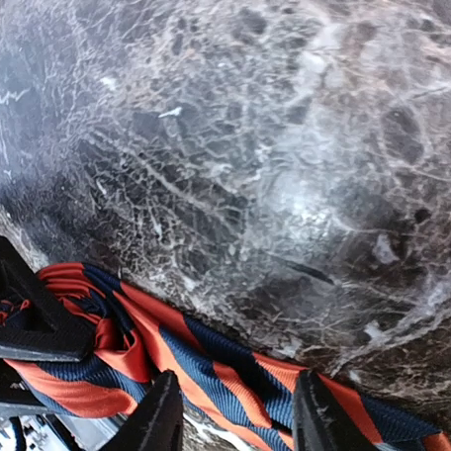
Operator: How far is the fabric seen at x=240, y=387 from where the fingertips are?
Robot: Approximately 0.8 centimeters
